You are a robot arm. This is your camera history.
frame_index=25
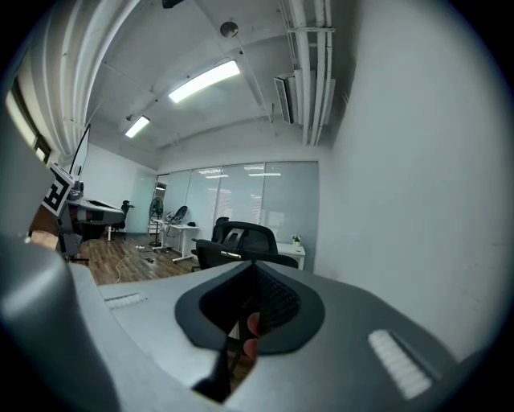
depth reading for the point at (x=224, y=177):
8.9 ft
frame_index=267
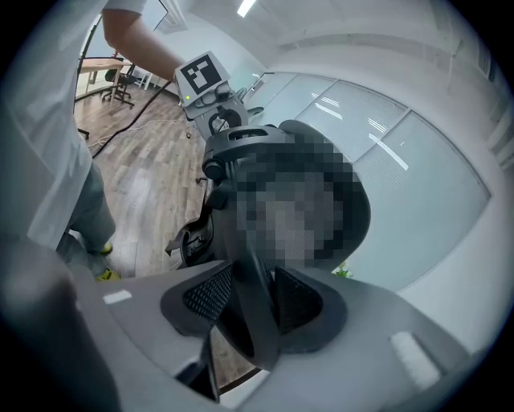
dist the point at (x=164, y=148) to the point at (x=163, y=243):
4.4 ft
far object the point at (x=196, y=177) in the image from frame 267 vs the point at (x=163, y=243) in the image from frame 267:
The point at (x=196, y=177) in the image from frame 267
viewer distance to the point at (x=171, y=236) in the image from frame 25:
9.4 ft
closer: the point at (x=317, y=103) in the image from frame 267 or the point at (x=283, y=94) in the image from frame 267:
The point at (x=317, y=103) in the image from frame 267
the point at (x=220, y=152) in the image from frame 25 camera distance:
9.3 ft
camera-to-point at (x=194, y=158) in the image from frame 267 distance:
5.6 ft
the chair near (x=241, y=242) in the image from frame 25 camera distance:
1.6 ft
